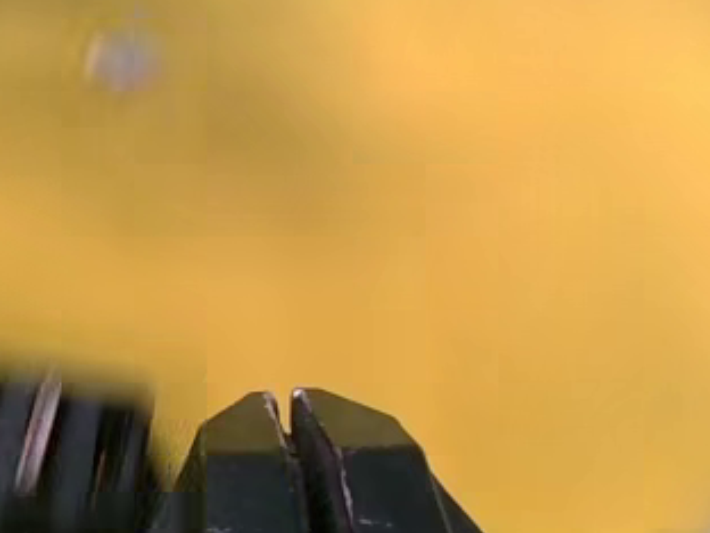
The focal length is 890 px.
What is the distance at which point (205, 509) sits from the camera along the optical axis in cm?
6.7

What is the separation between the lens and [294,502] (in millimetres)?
69

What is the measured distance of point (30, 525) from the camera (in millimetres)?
165

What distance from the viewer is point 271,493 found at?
0.07 meters

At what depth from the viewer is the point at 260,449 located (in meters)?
0.07
